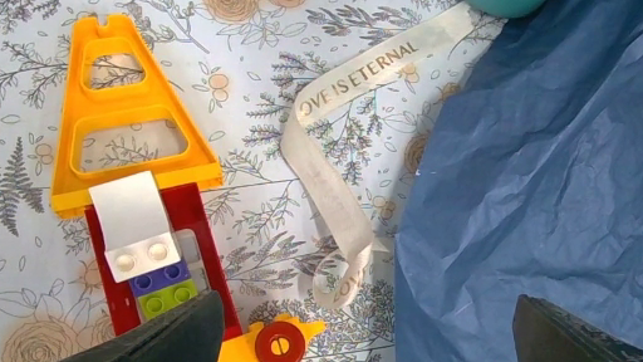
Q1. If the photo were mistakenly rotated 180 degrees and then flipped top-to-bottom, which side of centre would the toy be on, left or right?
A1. right

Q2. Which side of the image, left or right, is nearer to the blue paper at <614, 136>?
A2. right

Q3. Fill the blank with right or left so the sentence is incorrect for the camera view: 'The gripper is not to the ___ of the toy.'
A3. right

